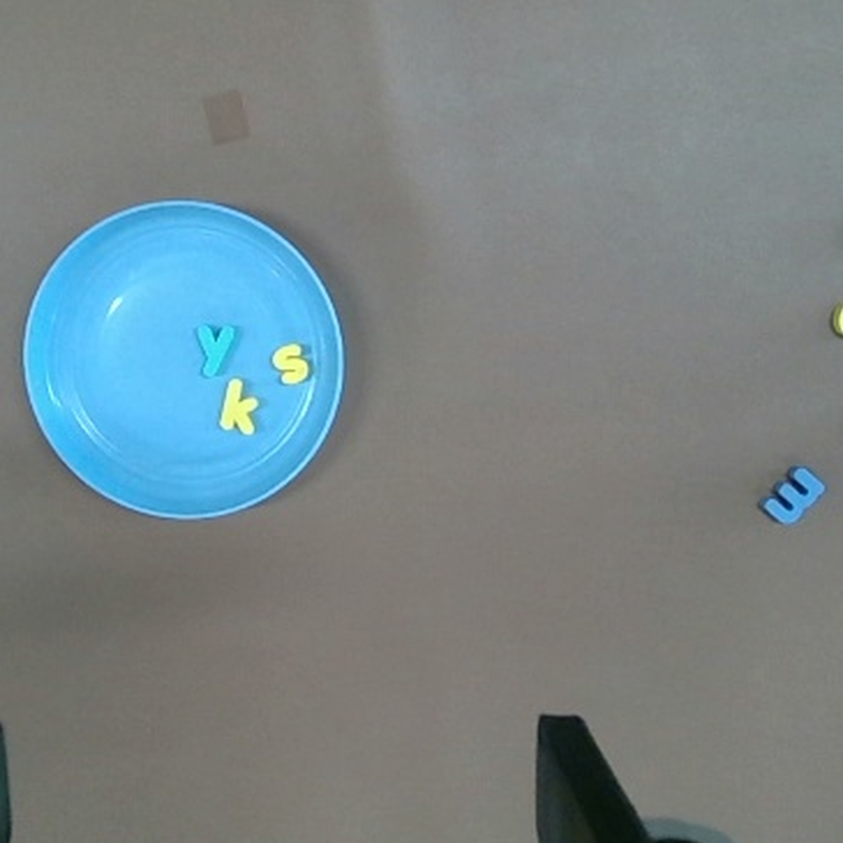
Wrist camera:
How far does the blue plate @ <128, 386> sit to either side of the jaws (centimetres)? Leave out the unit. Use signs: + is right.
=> -12.1
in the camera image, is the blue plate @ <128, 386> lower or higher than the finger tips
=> higher
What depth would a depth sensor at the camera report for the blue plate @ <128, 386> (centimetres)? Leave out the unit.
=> 57.4
